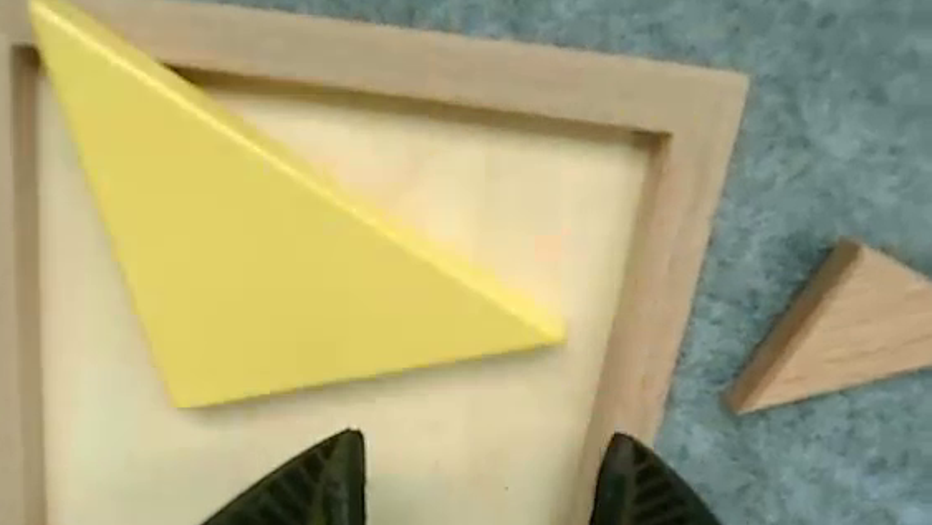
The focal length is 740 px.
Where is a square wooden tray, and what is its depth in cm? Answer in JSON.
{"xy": [570, 169], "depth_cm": 12.3}
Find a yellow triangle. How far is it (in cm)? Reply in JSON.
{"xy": [272, 285], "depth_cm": 12.2}
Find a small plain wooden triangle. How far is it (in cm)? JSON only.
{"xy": [856, 327], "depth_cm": 12.0}
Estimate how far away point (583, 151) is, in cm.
12.1
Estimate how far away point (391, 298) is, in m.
0.122
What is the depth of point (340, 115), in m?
0.121
